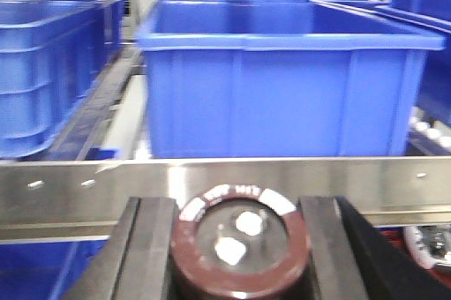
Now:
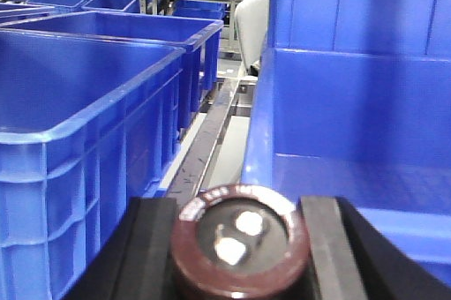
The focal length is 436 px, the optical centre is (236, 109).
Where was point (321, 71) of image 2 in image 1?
[198, 17]
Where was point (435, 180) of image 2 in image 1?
hidden
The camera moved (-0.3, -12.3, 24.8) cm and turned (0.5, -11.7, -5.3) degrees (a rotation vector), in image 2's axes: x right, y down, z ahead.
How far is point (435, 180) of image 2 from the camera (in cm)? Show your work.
Same point in image 1: hidden, so can't triangulate
Depth ≈ 62.2 cm
